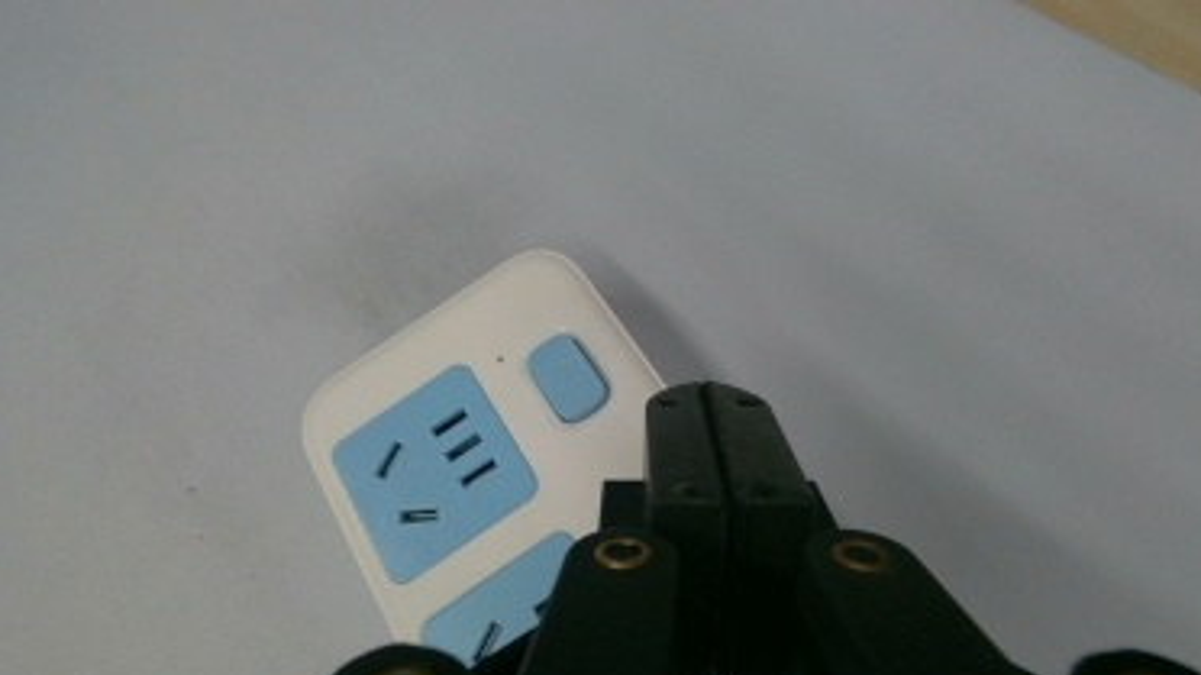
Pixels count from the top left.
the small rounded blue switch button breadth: 0.5 inches
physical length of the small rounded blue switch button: 0.7 inches
